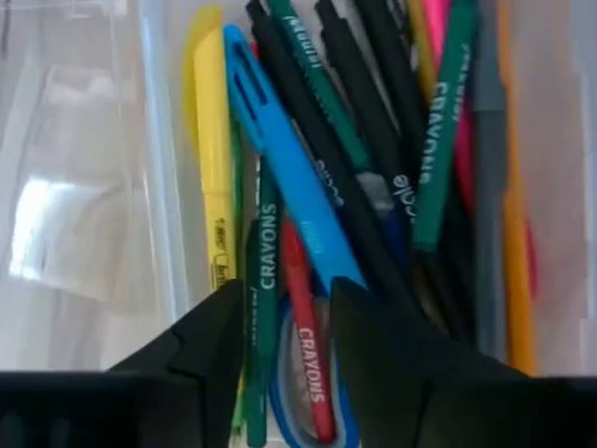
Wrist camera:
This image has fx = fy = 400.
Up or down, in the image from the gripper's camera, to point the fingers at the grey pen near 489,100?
up
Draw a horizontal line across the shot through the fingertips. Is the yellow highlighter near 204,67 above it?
yes
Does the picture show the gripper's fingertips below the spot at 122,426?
no
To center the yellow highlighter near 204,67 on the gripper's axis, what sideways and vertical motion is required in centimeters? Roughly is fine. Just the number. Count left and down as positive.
[3, -6]
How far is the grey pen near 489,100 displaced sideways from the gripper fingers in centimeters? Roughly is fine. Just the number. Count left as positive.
-6
